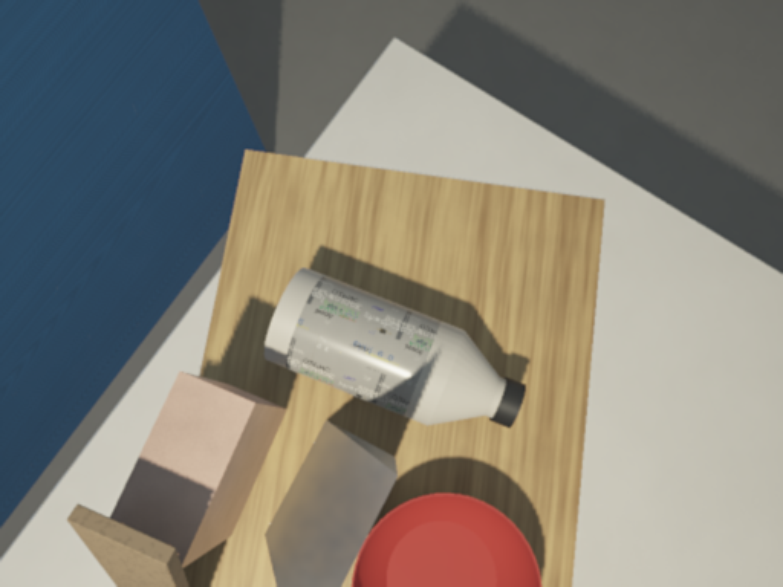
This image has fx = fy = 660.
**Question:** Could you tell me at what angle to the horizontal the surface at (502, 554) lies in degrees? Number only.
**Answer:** 47

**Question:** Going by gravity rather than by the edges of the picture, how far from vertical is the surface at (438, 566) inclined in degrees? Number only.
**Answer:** 90

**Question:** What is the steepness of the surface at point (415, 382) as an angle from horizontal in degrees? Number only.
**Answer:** 23

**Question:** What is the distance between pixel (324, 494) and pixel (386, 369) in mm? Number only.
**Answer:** 82

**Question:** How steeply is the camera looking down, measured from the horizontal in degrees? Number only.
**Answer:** 78

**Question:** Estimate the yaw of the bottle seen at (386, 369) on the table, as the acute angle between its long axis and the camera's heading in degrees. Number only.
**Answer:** 68

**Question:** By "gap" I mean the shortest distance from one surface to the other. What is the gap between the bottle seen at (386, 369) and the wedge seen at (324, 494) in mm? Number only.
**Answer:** 22

